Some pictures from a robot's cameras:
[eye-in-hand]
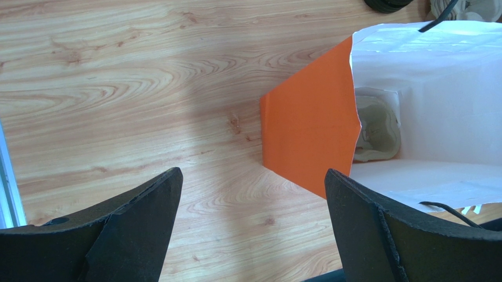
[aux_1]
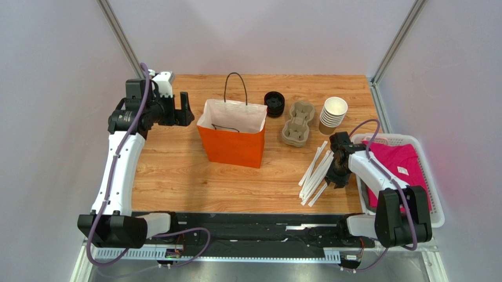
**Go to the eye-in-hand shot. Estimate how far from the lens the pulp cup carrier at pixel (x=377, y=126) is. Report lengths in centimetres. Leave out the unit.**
41.9

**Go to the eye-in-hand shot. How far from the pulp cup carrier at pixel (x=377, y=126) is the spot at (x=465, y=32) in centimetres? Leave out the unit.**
24.7

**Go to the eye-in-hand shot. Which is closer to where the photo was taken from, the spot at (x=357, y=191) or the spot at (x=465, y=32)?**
spot at (x=357, y=191)

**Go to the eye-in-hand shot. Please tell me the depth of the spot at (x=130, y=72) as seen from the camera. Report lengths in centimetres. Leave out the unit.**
38.4

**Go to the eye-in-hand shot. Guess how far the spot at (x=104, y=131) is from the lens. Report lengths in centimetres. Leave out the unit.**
37.9

